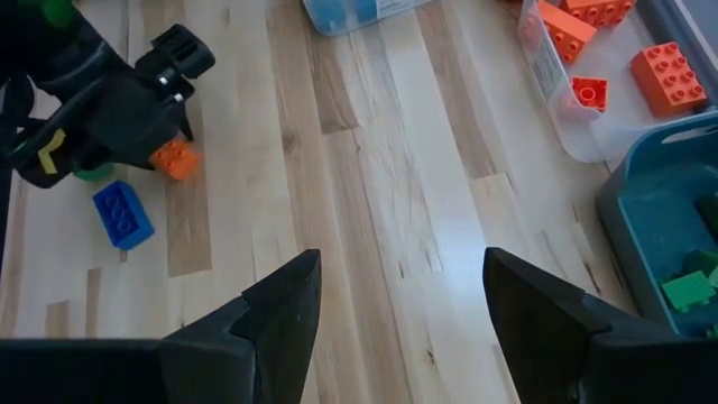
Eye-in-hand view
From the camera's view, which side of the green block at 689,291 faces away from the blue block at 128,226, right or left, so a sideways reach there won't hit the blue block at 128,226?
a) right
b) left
a
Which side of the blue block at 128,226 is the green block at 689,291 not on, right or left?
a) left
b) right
a
